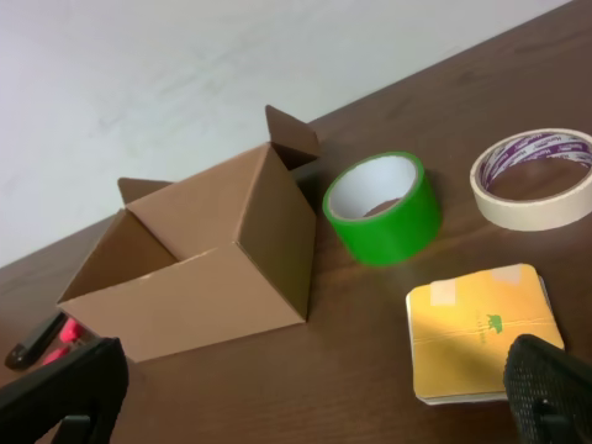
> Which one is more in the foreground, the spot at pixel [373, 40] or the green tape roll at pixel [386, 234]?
It's the green tape roll at pixel [386, 234].
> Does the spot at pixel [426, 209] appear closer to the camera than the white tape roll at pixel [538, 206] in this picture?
No.
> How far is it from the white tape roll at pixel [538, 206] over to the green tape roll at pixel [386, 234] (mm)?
Roughly 105 mm in a straight line.
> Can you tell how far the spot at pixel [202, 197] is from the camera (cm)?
I'd say 42.5 cm.
